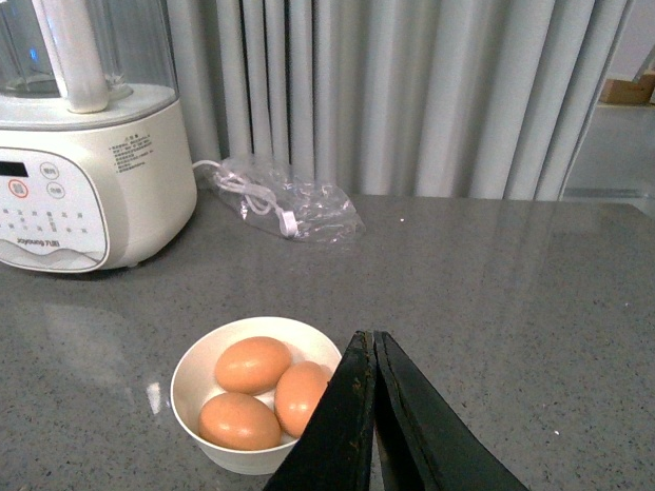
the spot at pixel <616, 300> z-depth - 444 millimetres
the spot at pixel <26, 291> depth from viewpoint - 440 millimetres
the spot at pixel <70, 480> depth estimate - 267 millimetres
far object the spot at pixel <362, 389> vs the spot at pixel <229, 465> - the spot at pixel <229, 465>
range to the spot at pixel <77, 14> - 348 millimetres
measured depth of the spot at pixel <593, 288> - 463 millimetres
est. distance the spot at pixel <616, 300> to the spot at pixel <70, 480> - 515 millimetres
